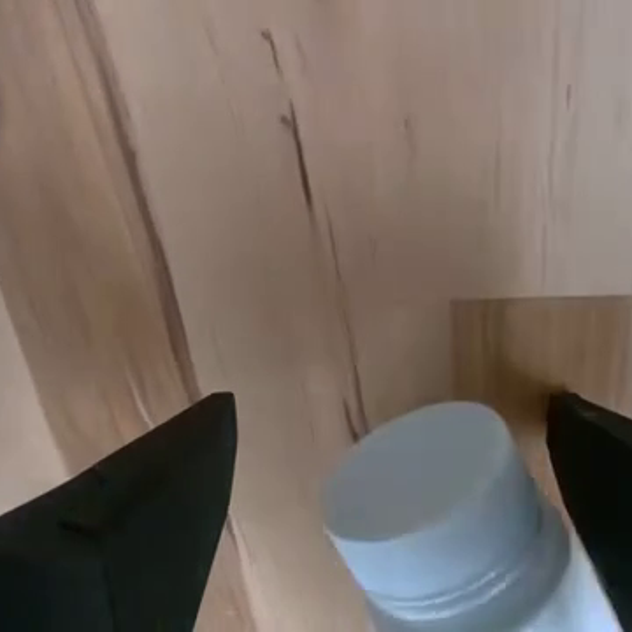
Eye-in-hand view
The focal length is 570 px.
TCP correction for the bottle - right: 0.7 centimetres, down: 0.9 centimetres
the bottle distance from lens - 8.8 centimetres
